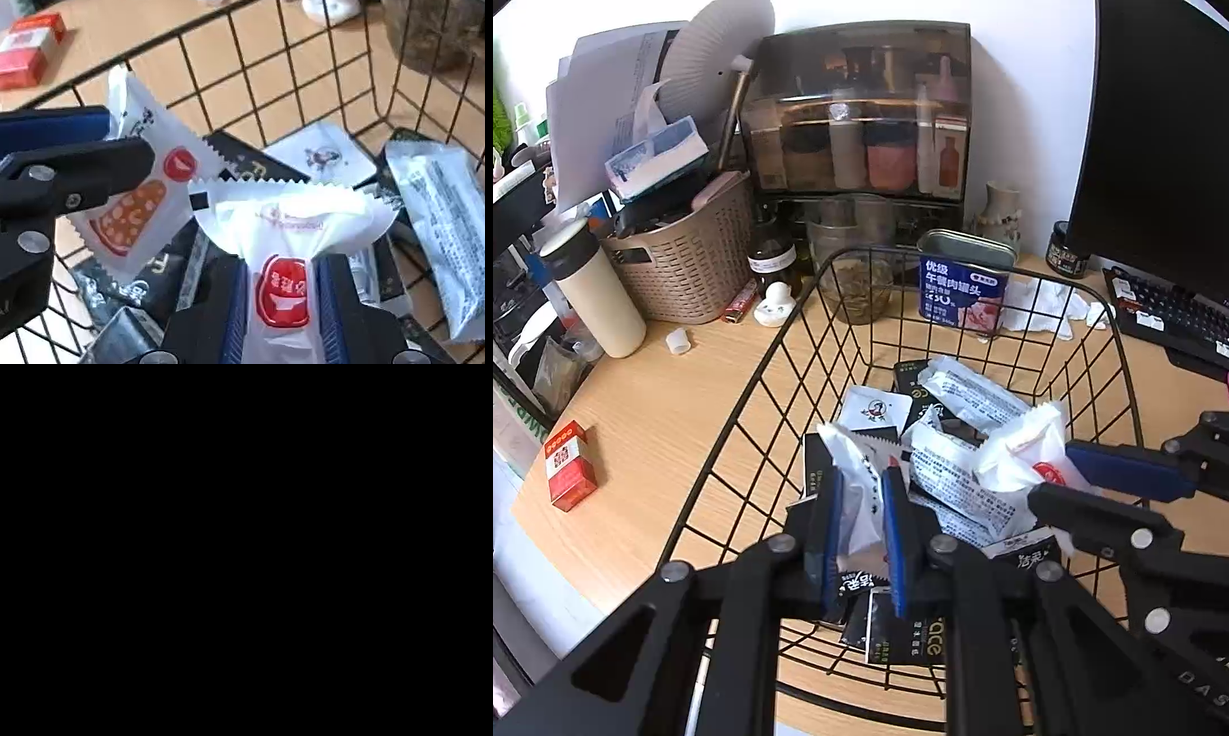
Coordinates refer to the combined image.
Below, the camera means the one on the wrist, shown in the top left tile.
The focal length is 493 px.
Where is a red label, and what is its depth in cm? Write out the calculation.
Location: (287, 285)
Edges: (279, 255), (283, 329)
Apparent size = √((283 - 279)² + (329 - 255)²) = 74 px
Physical size ≈ 1.9 cm
Depth = focal length · physical size / apparent size = 493 · 1.9 / 74 = 12.7 cm
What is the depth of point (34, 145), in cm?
13.8
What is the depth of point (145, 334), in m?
0.191
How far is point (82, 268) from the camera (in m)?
0.232
